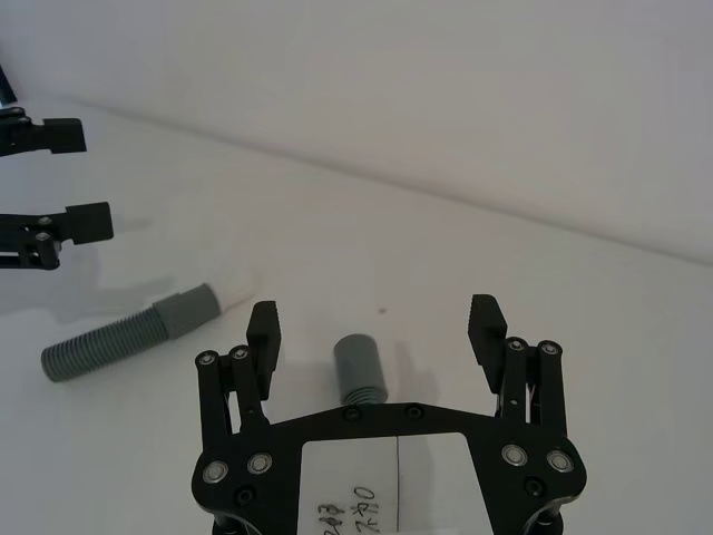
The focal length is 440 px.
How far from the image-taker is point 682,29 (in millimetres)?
284

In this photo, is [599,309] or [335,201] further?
[335,201]

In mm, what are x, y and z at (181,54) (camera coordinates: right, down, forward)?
(-184, -221, 450)

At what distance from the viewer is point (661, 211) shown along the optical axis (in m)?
0.37

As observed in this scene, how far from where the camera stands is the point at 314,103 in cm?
42.9

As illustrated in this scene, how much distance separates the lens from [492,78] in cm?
35.0

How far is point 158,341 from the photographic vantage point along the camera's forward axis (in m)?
0.28

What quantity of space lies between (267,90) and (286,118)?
0.03m

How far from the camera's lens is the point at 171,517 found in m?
0.22

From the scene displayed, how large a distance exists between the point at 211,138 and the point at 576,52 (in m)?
0.37

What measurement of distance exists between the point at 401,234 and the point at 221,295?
0.16 m

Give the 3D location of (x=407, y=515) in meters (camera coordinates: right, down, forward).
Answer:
(0.011, 0.054, 0.094)

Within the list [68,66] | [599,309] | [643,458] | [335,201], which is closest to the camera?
[643,458]

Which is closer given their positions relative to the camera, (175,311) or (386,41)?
(175,311)

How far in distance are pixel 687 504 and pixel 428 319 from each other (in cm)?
17.3

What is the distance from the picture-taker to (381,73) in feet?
1.26

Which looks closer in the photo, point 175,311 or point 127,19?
point 175,311

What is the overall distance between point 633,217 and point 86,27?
0.59m

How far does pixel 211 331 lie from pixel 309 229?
0.412 feet

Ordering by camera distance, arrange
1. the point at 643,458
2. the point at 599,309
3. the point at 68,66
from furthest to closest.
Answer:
the point at 68,66 → the point at 599,309 → the point at 643,458

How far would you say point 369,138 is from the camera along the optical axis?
0.43 metres

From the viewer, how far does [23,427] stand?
0.806 ft

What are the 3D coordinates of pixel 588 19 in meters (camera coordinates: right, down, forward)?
(0.160, -0.172, 0.300)
